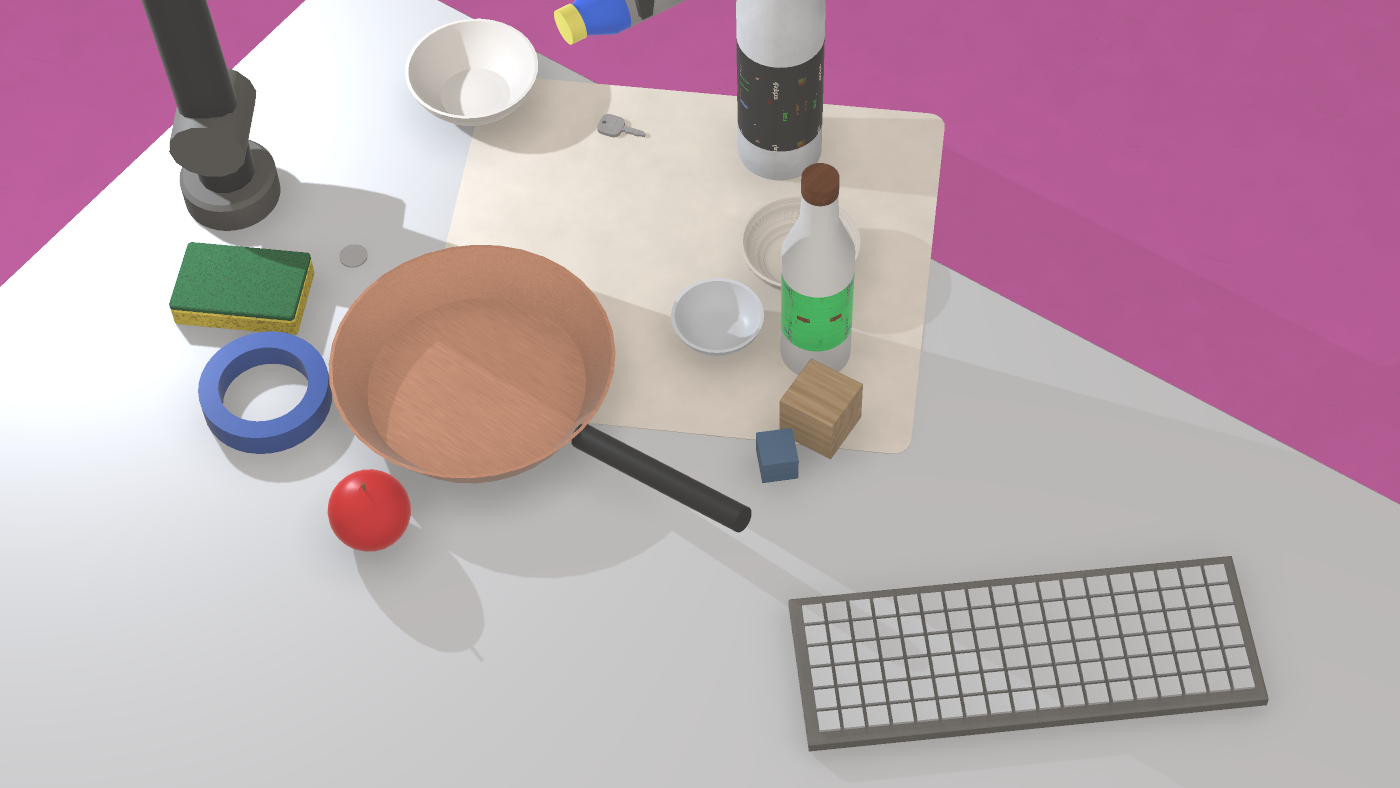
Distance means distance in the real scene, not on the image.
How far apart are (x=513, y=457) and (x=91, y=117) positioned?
1422mm

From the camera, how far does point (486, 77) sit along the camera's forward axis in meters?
2.345

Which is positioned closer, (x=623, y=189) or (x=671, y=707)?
(x=671, y=707)

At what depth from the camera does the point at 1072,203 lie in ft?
10.458

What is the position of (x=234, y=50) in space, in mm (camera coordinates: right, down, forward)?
(-620, -458, 3366)

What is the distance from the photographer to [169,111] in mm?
3307

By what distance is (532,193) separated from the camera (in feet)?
7.447

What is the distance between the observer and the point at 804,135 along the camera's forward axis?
2.231 meters

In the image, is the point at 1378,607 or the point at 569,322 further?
the point at 569,322

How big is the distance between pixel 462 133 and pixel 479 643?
53.4 centimetres

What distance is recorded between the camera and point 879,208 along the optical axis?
225.2 cm

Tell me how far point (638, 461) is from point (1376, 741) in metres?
0.615

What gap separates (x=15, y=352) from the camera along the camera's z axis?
2.182 metres

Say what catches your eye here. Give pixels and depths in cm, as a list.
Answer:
- bowl [717,316]: 218.2 cm
- coin [353,255]: 223.2 cm

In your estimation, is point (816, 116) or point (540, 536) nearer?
point (540, 536)

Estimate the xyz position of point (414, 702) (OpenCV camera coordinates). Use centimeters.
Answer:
(-22.4, 24.2, 198.0)

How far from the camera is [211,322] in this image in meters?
2.184

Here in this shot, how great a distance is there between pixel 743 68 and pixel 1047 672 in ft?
1.930
